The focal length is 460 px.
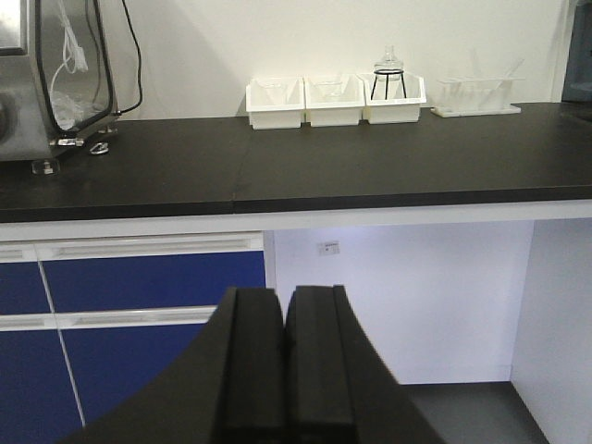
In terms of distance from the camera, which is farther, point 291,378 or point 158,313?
point 158,313

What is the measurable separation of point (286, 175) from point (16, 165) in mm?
606

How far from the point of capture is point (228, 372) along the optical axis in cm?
8.3

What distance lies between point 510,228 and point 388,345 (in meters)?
0.455

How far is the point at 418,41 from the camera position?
4.397 feet

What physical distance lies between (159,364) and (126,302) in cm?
14.4

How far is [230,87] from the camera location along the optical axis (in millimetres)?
1393

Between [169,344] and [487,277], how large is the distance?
2.717 feet

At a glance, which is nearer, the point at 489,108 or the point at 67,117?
the point at 67,117

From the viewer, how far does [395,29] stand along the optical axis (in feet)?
4.357

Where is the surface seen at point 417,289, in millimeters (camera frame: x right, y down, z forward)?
(355, 232, 1224)

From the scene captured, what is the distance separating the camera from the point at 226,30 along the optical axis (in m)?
1.332

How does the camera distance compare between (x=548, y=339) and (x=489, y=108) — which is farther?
(x=489, y=108)

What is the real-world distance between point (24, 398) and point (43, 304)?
23.7 cm

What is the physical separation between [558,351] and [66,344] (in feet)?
3.518

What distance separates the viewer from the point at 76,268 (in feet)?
2.669

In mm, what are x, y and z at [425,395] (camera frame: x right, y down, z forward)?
(412, 564, 1344)

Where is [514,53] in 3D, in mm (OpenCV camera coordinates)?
(675, -437, 1353)

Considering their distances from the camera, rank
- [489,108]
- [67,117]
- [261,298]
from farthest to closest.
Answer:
1. [489,108]
2. [67,117]
3. [261,298]

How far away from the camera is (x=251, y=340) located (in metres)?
0.094

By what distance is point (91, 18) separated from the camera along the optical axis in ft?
3.876

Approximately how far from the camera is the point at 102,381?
35.54 inches

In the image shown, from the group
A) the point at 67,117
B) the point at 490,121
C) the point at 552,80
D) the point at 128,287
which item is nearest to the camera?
the point at 128,287
